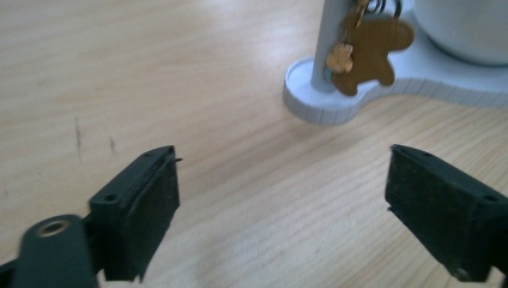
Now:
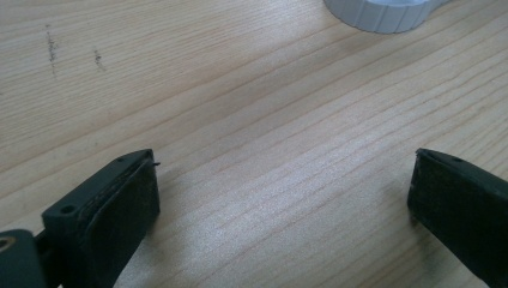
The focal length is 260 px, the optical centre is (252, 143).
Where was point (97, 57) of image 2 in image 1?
[112, 143]
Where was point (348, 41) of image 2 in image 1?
[298, 131]
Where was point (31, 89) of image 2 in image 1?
[62, 170]
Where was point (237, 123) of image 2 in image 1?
[213, 197]
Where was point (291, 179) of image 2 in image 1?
[249, 241]
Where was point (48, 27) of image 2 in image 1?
[76, 119]
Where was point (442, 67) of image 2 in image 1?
[366, 152]
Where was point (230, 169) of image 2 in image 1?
[206, 234]
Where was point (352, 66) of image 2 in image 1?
[300, 151]
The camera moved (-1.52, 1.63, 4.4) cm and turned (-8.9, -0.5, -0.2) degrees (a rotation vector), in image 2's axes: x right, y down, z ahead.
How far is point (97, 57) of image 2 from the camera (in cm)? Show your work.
Match in image 1: (112, 143)
Lens distortion: small
With the camera's turn undone = (112, 143) rotated by (8.9, 0.5, 0.2) degrees = (113, 102)
Shift in y = 102 - 57 = 45 px
Pixels from centre = 102 - 143 = -41 px
Depth = (focal length × move down - pixels from centre × move ahead) / shift = (260 × 1.63 - (-41) × 4.4) / 45 = (423.8 - (-180.4)) / 45 = 604.2 / 45 = 13.4 cm
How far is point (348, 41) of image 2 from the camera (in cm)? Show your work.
Match in image 1: (298, 131)
Lens distortion: small
With the camera's turn undone = (298, 131) rotated by (8.9, 0.5, 0.2) degrees = (301, 90)
Shift in y = 90 - 41 = 49 px
Pixels from centre = 90 - 143 = -53 px
Depth = (focal length × move down - pixels from centre × move ahead) / shift = (260 × 1.63 - (-53) × 4.4) / 49 = (423.8 - (-233.2)) / 49 = 657 / 49 = 13.4 cm
